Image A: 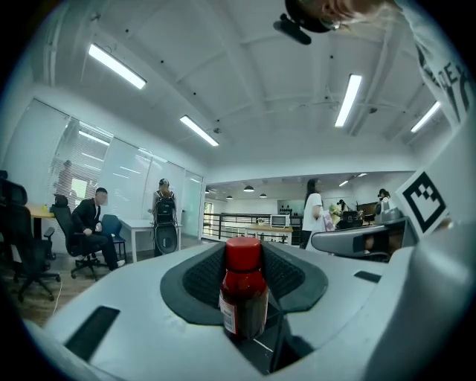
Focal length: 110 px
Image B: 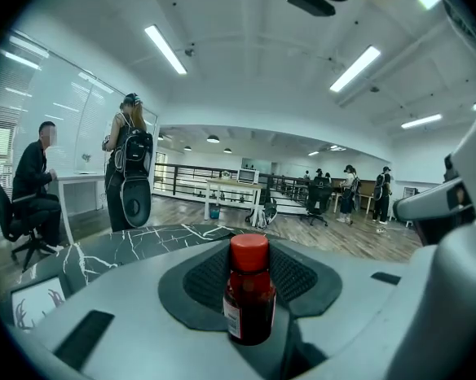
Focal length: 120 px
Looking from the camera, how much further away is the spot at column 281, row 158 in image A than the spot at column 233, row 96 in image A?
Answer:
Around 1.01 m, I think.
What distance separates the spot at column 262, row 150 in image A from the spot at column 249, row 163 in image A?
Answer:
Estimated: 0.60 m.
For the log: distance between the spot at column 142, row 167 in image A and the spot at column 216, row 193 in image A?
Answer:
Around 3.90 m, point to point.
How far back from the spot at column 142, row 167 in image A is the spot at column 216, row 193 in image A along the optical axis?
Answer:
It's 3.67 m farther away.
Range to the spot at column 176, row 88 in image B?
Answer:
Close to 2.86 m.
